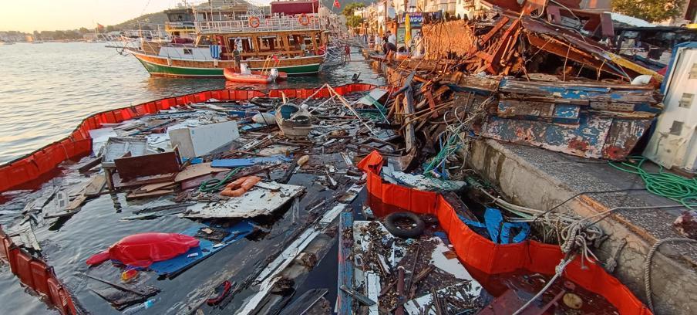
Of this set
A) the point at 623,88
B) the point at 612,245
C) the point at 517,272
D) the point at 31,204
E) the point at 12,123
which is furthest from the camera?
the point at 12,123

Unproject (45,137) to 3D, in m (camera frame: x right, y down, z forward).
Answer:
(-16.33, -1.06, 16.41)

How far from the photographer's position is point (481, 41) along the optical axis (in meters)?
11.2

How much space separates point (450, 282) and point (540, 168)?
2.98 m

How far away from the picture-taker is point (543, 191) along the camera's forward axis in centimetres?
587

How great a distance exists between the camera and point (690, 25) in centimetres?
1778

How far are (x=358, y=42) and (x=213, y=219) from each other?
7175 cm

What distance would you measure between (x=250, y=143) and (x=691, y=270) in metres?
12.5

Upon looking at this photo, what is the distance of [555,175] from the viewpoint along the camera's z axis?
5781mm

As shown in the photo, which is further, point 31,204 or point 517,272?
point 31,204

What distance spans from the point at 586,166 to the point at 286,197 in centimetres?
686

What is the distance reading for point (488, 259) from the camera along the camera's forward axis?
5258 mm

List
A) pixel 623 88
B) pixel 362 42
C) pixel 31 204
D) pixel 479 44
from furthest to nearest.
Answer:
1. pixel 362 42
2. pixel 479 44
3. pixel 31 204
4. pixel 623 88

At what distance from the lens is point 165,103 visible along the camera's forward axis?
18.4m

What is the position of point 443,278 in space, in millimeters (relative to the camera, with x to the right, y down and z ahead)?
(1658, 2101, 5293)

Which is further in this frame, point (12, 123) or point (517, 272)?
point (12, 123)

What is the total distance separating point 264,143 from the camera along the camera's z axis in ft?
41.8

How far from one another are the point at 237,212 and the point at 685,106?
919 centimetres

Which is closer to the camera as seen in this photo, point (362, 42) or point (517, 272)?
point (517, 272)

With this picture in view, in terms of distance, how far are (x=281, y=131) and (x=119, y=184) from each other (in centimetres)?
628

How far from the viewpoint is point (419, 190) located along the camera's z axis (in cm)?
754

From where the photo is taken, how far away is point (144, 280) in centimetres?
574

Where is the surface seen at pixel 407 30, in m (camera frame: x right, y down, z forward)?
(4.99, -10.73, 25.72)
